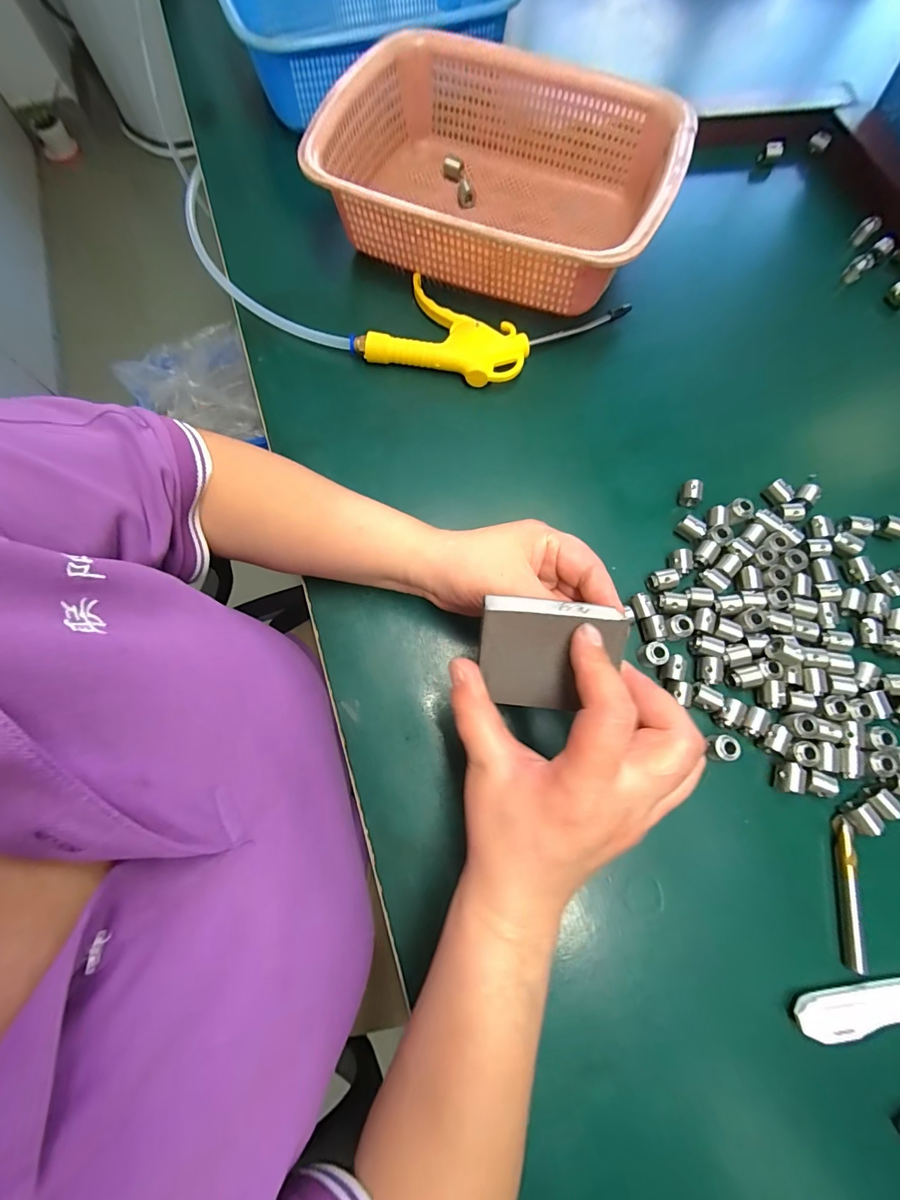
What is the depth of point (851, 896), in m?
0.260
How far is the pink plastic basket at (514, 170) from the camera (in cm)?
38.9
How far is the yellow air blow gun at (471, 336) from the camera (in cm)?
37.8
